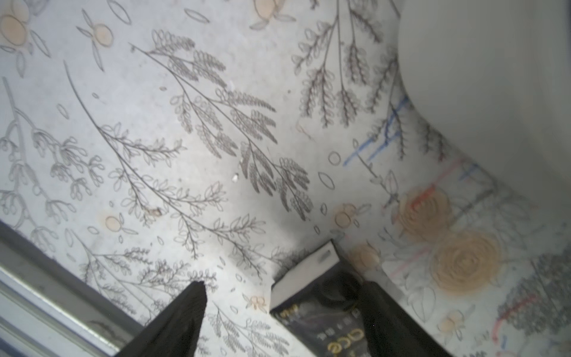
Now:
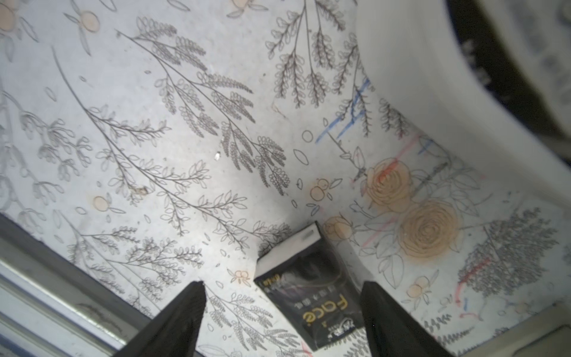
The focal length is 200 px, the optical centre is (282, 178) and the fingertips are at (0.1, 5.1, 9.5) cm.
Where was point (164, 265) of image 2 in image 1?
[177, 288]
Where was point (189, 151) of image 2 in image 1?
[205, 172]
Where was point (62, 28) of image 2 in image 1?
[75, 43]
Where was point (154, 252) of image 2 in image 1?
[167, 274]
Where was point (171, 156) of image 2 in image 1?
[186, 177]
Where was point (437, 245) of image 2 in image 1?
[476, 278]
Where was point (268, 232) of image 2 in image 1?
[288, 258]
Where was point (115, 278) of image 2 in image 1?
[127, 298]
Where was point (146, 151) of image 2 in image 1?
[160, 171]
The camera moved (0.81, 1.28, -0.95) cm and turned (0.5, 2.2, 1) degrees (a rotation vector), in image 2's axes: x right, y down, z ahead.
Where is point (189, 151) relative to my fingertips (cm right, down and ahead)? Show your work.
In image 1: (205, 172)
Lens distortion: small
Without the rotation = (205, 172) rotated by (-0.5, -2.2, -1) degrees = (196, 175)
Disparity in y = 175 - 151 = 24 px
Pixels from centre = 175 - 178 = -3 px
Depth = (focal length × move down - pixels from centre × move ahead) / disparity = (200 × 1.28 - (-3) × (-0.95)) / 24 = (256 - 2.85) / 24 = 253.15 / 24 = 10.5 cm
Right of the camera = (x - centre x) × depth / focal length = (189 - 282) × 10.5 / 200 = -4.9 cm
Down from the camera = (y - centre y) × depth / focal length = (151 - 178) × 10.5 / 200 = -1.4 cm
Offset = (right, down, depth) - fingertips = (-4.9, -1.4, 10.5) - (0.1, 5.1, 9.5) = (-5.0, -6.5, 1.0) cm
Would closing now pinch that exact spot? no
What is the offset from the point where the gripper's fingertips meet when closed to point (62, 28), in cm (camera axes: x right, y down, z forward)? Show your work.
In image 1: (75, 43)
Lens distortion: small, but non-square pixels can throw off triangulation
Depth ≈ 9.7 cm
Right of the camera ≈ -10.7 cm
Down from the camera ≈ -6.8 cm
Offset = (right, down, depth) - fingertips = (-10.7, -6.8, 9.7) - (0.1, 5.1, 9.5) = (-10.8, -11.9, 0.2) cm
Would closing now pinch that exact spot? no
